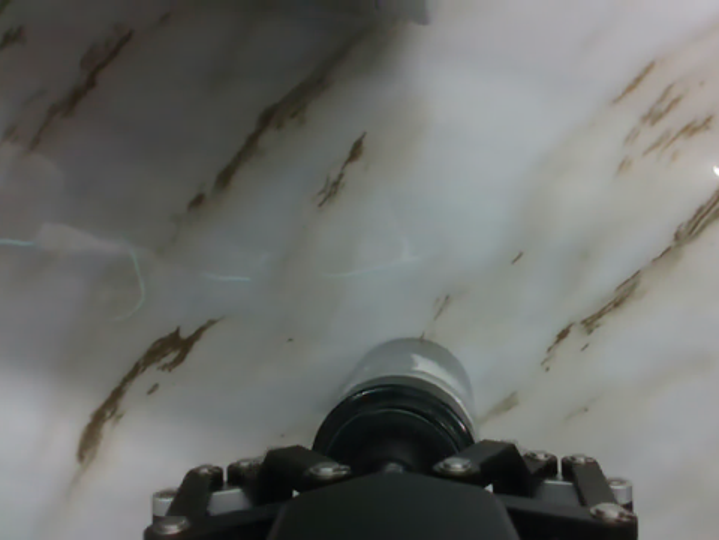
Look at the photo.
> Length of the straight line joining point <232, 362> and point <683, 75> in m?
0.277 metres
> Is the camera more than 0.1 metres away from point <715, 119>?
yes
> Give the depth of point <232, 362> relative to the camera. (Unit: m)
0.371 metres
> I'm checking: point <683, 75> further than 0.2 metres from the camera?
yes
